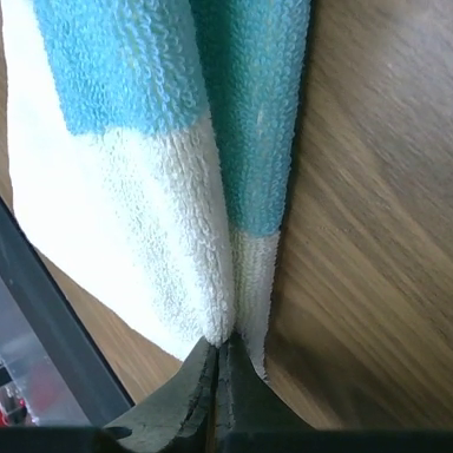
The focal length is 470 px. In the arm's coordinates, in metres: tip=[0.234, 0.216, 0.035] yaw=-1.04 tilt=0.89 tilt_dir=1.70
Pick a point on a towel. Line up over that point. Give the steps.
Towel: at (153, 104)
Going straight down, the gripper lands at: (242, 332)
Offset right in the picture ≈ 0.006 m (measured parallel to the ground, though from here the point appears left of the landing spot)
Offset up in the picture ≈ 0.077 m
Picture right, in the arm's axes = (cos(yaw), sin(yaw)) = (cos(-1.04), sin(-1.04)) = (0.506, -0.862)
Picture up, in the arm's axes = (-sin(yaw), cos(yaw)) = (0.862, 0.506)
Move = offset right × picture right + offset up × picture up = 0.006 × (0.506, -0.862) + 0.077 × (0.862, 0.506) = (0.069, 0.034) m
Goal = tip + move = (0.234, 0.216) + (0.069, 0.034) = (0.303, 0.250) m
Length of the move = √(0.069² + 0.034²) = 0.077 m
Lined up to begin with (within 0.02 m)? 0.077 ≥ 0.02, so no
